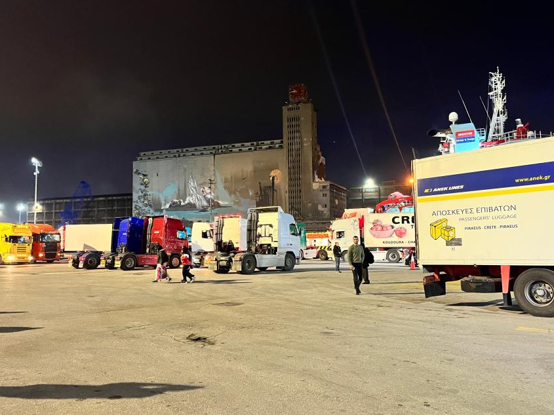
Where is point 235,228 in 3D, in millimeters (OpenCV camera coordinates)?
(-2564, 1300, 25585)

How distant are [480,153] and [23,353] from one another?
33.5ft

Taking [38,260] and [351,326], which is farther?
[38,260]

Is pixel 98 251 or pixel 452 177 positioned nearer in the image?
pixel 452 177

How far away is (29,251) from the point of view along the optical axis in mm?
37186

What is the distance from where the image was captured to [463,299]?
12449 millimetres

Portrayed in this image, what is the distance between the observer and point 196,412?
12.8 ft

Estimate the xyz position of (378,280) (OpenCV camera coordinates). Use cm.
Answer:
(437, 315, 1833)

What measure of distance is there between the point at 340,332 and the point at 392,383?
2.83 metres

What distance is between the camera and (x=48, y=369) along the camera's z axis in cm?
525

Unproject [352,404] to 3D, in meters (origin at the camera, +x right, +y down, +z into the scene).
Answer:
(0.73, 1.92, 4.16)

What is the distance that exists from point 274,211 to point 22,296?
566 inches

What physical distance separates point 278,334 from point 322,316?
2.14 meters

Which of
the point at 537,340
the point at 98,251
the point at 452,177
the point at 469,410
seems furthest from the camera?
the point at 98,251

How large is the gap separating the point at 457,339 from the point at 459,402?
10.0 ft

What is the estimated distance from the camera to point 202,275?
22550 mm

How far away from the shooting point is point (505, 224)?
9.89m

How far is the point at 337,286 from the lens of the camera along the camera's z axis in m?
16.2

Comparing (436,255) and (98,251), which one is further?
(98,251)

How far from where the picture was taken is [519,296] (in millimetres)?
9628

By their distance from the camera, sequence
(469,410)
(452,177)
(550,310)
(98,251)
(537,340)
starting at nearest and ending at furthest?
(469,410) → (537,340) → (550,310) → (452,177) → (98,251)

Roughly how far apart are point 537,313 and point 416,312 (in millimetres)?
2464

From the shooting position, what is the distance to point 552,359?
19.1 feet
